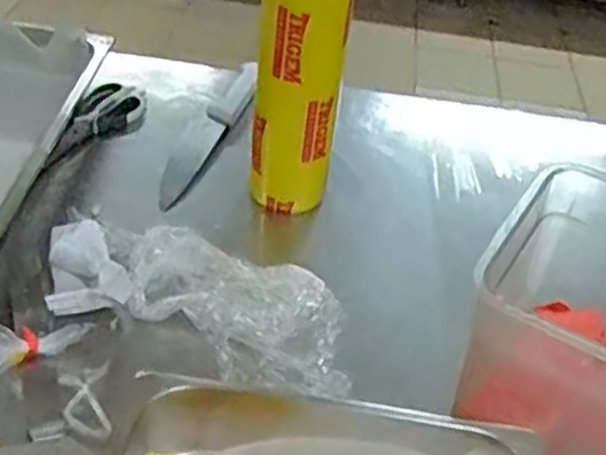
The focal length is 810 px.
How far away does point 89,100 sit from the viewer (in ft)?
3.467

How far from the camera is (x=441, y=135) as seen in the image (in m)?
1.104

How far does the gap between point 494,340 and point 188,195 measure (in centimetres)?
43.8

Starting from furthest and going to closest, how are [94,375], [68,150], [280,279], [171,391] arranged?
[68,150]
[280,279]
[94,375]
[171,391]

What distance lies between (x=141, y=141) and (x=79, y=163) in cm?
8.4

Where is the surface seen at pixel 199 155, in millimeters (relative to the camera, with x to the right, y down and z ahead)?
(-130, -91, 1010)

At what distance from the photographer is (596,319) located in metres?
0.788

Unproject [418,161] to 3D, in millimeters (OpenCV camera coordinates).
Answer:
(151, -87, 1059)

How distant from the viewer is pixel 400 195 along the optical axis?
100.1cm

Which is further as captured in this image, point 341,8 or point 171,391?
point 341,8

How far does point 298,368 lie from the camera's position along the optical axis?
73.2 cm

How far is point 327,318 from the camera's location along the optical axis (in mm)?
766

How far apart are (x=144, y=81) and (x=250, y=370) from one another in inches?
21.53

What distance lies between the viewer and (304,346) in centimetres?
74.6

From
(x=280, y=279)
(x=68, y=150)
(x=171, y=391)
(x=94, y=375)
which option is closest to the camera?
(x=171, y=391)

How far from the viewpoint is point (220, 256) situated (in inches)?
32.47

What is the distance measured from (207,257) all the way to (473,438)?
32.3 centimetres

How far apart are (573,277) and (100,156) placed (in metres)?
0.573

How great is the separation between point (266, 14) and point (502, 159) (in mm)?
438

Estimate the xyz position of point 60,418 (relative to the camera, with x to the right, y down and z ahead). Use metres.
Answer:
(-0.202, 0.159, 0.670)

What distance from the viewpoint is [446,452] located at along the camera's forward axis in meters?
0.643

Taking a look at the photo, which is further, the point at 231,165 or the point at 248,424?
the point at 231,165

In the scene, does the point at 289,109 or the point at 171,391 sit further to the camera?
the point at 289,109
